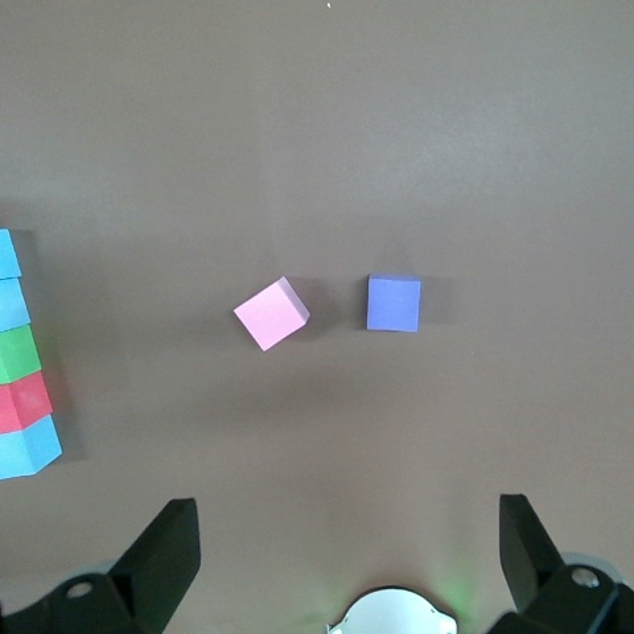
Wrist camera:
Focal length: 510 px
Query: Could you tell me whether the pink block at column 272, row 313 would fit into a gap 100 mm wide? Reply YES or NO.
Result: YES.
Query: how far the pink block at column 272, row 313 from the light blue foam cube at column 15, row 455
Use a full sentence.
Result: The light blue foam cube at column 15, row 455 lies at a distance from the pink block at column 272, row 313 of about 367 mm.
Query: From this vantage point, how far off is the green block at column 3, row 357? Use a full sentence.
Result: Measured from the camera, the green block at column 3, row 357 is 598 mm away.
